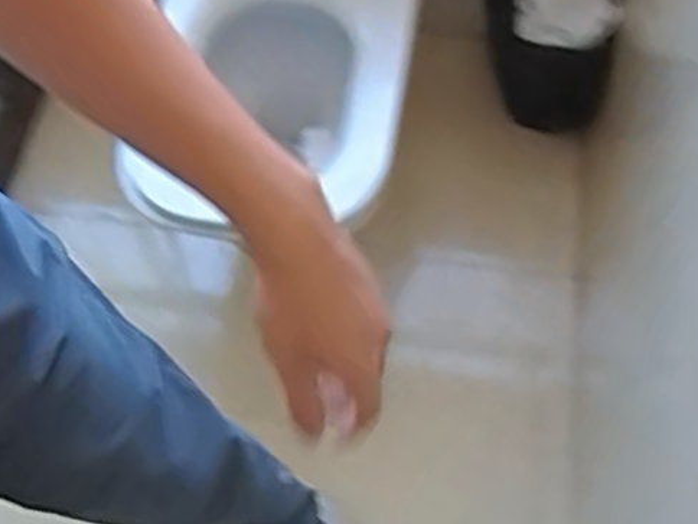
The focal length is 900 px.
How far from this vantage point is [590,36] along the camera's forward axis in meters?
1.486

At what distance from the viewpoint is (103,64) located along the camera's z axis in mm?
413

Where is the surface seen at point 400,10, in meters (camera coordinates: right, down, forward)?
(0.074, -0.362, 1.291)

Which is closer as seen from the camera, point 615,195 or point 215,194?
point 215,194

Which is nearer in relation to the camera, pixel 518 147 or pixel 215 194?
pixel 215 194

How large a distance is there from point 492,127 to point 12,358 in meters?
1.217

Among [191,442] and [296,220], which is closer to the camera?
[296,220]

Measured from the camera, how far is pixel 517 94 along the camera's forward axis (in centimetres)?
165.9

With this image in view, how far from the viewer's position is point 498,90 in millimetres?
1679

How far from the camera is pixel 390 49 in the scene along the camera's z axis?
4.224 feet

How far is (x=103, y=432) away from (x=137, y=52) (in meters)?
0.379

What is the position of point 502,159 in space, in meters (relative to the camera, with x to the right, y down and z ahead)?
(0.284, -0.189, 1.644)

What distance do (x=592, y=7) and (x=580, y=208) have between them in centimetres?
34.0

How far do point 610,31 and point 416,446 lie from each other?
29.58 inches

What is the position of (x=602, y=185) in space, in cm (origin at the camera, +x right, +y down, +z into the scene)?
(43.8, -13.2, 153.3)

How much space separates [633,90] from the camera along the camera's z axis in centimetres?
142.6

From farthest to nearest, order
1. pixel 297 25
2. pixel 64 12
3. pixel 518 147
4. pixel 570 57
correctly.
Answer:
pixel 518 147
pixel 570 57
pixel 297 25
pixel 64 12

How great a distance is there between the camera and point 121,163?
1142 millimetres

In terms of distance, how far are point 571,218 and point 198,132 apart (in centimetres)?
123.2

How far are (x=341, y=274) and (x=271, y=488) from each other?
0.626m

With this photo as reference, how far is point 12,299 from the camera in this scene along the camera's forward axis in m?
0.598

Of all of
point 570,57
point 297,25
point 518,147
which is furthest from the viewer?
point 518,147

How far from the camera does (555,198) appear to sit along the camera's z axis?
157.7 centimetres
